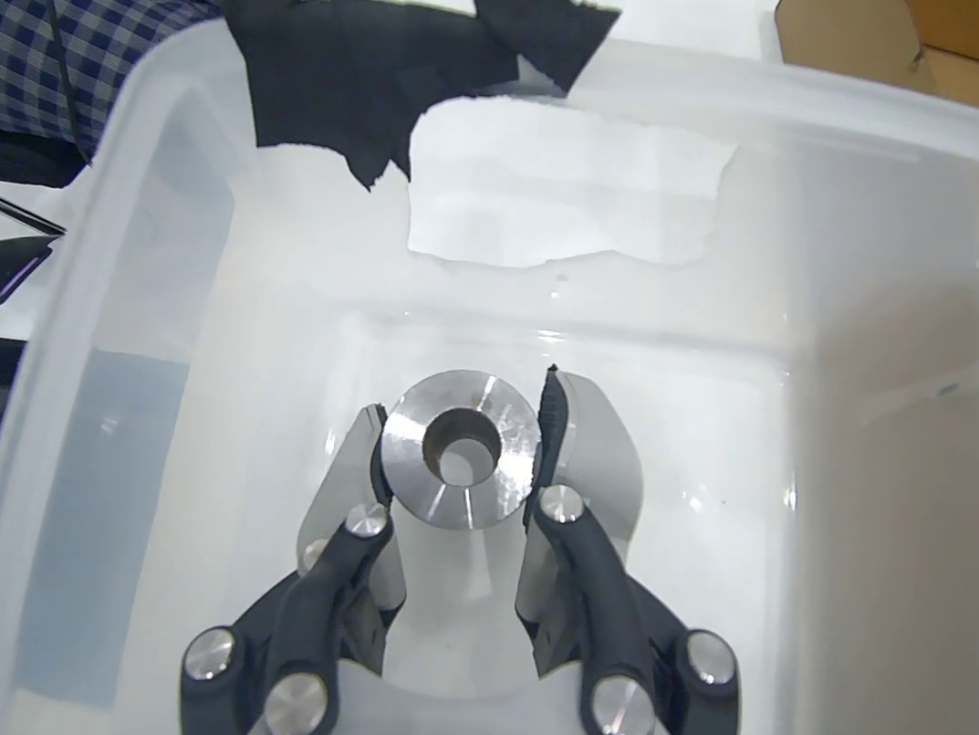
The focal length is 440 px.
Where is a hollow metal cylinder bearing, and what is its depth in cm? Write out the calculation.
Pixel: (460, 416)
Endpoints: (445, 528), (471, 371)
Size in the image = √((471 − 445)² + (528 − 371)²) = 159 px
Physical size ≈ 3.9 cm
Depth = focal length × physical size ÷ size in the image = 440 × 3.9 ÷ 159 = 10.8 cm
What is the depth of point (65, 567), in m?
0.07
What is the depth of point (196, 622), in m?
0.14
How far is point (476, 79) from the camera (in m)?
0.08
